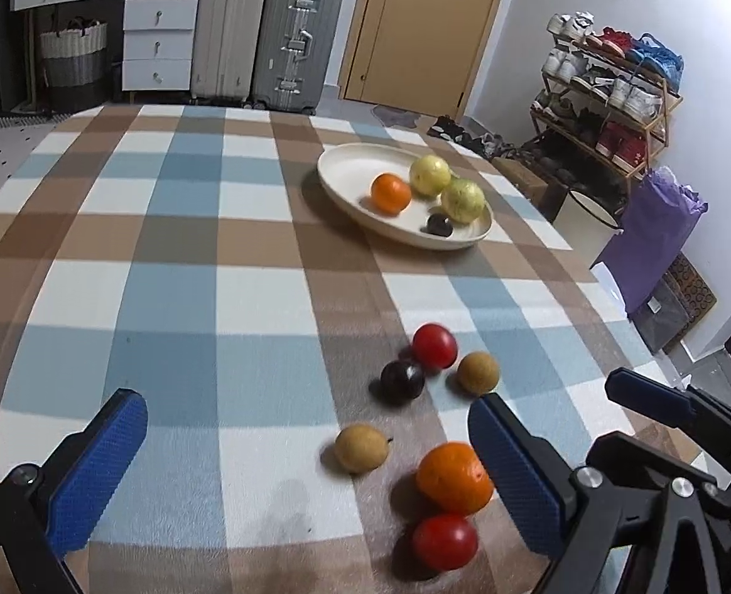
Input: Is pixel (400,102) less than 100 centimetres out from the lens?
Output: no
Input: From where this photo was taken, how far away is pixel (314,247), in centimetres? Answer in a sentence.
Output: The z-distance from the camera to pixel (314,247) is 31.6 centimetres.
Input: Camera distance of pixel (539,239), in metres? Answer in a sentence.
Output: Pixel (539,239) has a depth from the camera of 0.466 metres.
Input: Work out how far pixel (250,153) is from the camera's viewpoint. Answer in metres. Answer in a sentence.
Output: Relative to the camera, pixel (250,153) sits at a depth of 0.414 metres.
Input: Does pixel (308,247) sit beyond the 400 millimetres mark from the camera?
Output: no
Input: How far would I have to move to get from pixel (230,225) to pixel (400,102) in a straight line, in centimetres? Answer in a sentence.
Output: Between pixel (230,225) and pixel (400,102), the distance is 241.2 centimetres.
